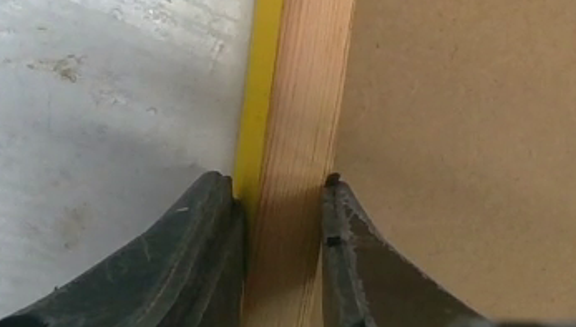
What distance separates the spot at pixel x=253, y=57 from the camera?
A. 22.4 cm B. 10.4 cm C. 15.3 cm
C. 15.3 cm
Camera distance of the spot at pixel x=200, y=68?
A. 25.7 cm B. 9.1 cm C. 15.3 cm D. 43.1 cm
C. 15.3 cm
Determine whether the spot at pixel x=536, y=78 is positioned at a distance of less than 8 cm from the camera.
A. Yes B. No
B. No
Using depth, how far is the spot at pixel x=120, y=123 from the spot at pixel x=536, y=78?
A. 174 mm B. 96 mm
B. 96 mm
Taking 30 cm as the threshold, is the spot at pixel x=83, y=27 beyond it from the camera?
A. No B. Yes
A. No
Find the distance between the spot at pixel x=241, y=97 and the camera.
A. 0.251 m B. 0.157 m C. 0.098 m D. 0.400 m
B. 0.157 m
